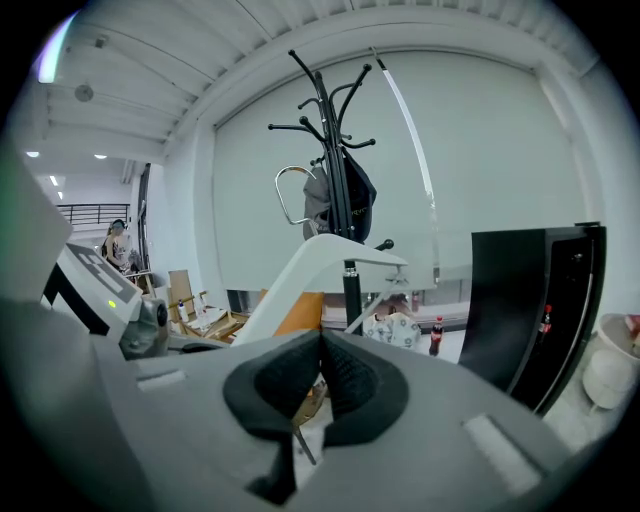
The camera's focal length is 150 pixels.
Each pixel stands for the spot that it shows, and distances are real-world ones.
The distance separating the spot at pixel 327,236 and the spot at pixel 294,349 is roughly 0.13m.
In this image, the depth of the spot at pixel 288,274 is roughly 0.15m.
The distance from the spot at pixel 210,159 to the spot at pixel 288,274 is 1.90m.
